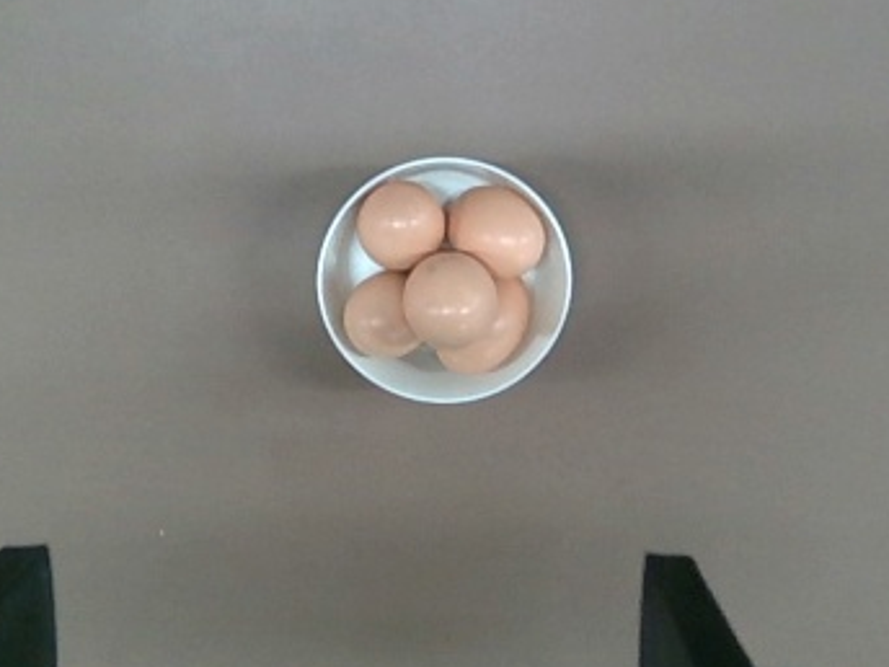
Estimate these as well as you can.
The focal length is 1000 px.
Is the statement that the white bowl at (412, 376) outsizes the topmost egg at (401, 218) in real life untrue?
No.
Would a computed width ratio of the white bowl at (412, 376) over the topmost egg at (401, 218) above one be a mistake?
No.
